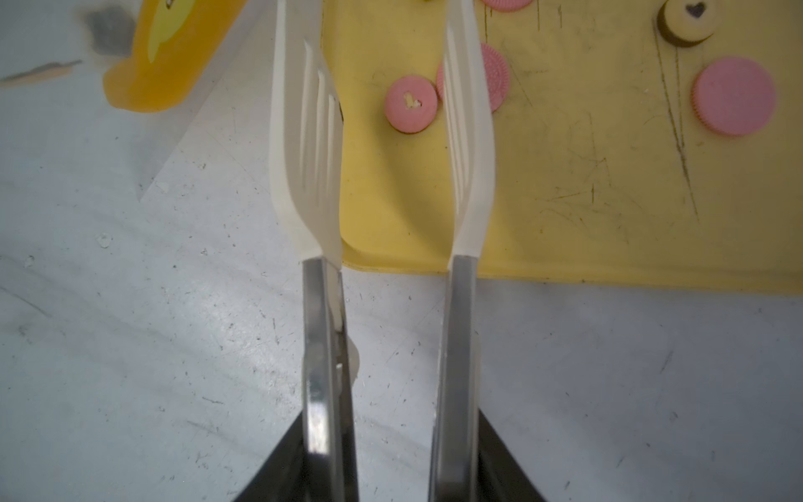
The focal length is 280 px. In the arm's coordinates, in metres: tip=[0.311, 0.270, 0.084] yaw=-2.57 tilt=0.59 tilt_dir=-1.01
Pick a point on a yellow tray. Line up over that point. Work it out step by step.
Yellow tray: pixel (634, 199)
Spot straight below the gripper: (391, 361)
Offset right in the image ≈ 0.141 m
Offset up in the image ≈ 0.088 m
Image right, in the arm's axes = (cos(yaw), sin(yaw)) = (cos(-2.57), sin(-2.57)) = (-0.841, -0.541)
Image up, in the arm's axes = (-sin(yaw), cos(yaw)) = (0.541, -0.841)
Move = offset right × image right + offset up × image up = 0.141 × (-0.841, -0.541) + 0.088 × (0.541, -0.841) = (-0.071, -0.150) m
Target = tip + move = (0.311, 0.270) + (-0.071, -0.150) = (0.240, 0.120) m
Length of the move = √((-0.071)² + (-0.150)²) = 0.166 m
Lined up before the move (within 0.02 m)? 0.166 ≥ 0.02, so no
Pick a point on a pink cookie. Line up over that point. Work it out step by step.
Pink cookie: pixel (411, 98)
Spot straight below the gripper: (391, 361)
Offset right in the image ≈ 0.010 m
Offset up in the image ≈ 0.142 m
Image right, in the arm's axes = (cos(yaw), sin(yaw)) = (cos(-2.57), sin(-2.57)) = (-0.841, -0.541)
Image up, in the arm's axes = (-sin(yaw), cos(yaw)) = (0.541, -0.841)
Move = offset right × image right + offset up × image up = 0.010 × (-0.841, -0.541) + 0.142 × (0.541, -0.841) = (0.068, -0.125) m
Target = tip + move = (0.311, 0.270) + (0.068, -0.125) = (0.379, 0.145) m
Length of the move = √(0.068² + (-0.125)²) = 0.142 m
Lined up before the move (within 0.02 m)? 0.142 ≥ 0.02, so no
